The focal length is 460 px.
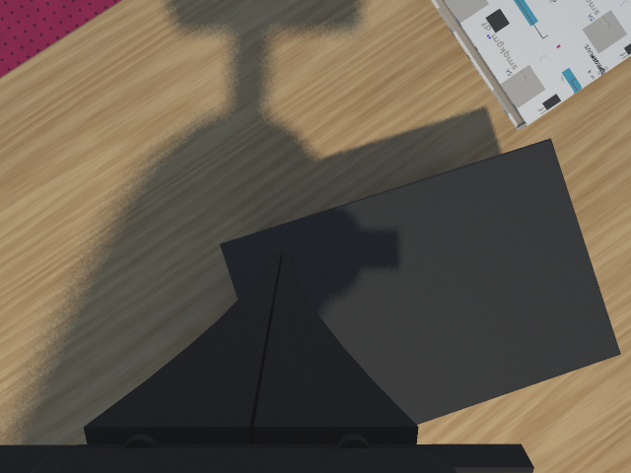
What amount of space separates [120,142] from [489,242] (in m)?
0.219

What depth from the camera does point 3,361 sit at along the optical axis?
0.905 feet

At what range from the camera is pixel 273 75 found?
286mm

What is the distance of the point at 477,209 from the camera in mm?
191

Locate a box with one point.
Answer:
(450, 282)

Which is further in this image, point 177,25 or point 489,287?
point 177,25

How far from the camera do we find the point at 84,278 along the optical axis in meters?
0.279

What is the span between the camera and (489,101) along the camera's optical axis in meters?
0.291

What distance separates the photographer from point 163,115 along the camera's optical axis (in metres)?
0.282

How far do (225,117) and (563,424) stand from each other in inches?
11.21

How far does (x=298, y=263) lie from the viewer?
18.8 centimetres

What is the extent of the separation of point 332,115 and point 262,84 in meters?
0.047

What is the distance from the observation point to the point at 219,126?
28.4cm

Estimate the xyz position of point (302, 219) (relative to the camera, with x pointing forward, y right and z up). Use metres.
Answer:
(0.188, -0.005, 0.007)

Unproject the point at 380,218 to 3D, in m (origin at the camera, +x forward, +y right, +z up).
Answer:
(0.190, 0.027, 0.008)

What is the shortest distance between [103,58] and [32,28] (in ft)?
3.402

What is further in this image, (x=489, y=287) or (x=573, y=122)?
(x=573, y=122)
